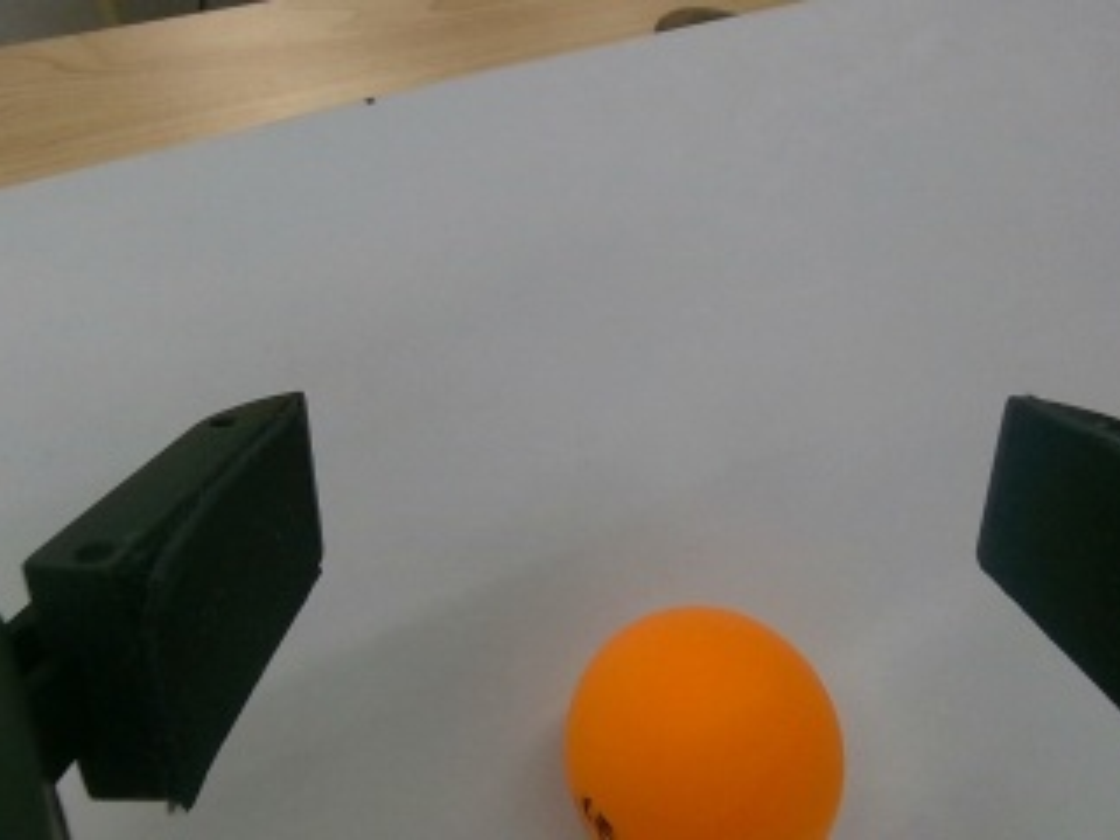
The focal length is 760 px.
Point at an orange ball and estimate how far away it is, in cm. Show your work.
Pixel: (701, 726)
Edges: (568, 722), (838, 722)
Apparent size = 838 - 568 = 270 px
True size: about 3.8 cm
Distance = focal length * true size / apparent size = 760 * 3.8 / 270 = 10.7 cm
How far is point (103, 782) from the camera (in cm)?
6.6
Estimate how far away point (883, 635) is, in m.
0.15
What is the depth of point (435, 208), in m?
0.20
